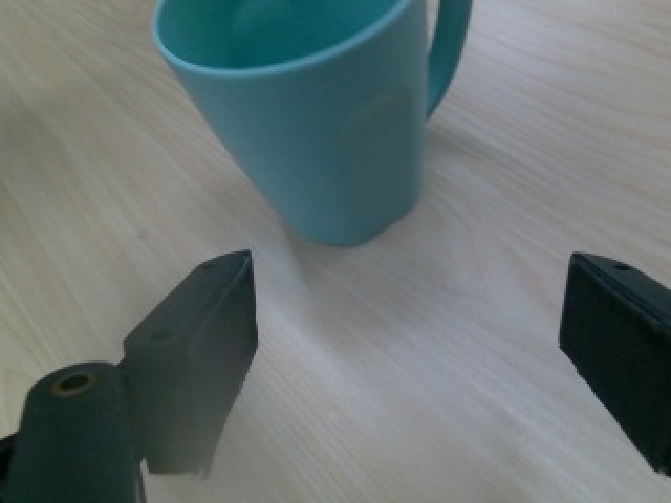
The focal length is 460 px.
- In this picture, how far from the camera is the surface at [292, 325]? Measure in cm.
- Approximately 19.4 cm.
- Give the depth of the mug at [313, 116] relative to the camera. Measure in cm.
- Approximately 13.2 cm.
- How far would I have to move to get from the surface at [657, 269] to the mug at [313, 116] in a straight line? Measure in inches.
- Approximately 5.7 in.
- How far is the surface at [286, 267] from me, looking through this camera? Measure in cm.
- Approximately 20.9 cm.
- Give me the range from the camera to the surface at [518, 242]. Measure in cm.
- Approximately 18.8 cm.
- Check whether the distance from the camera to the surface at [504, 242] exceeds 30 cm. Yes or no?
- No.
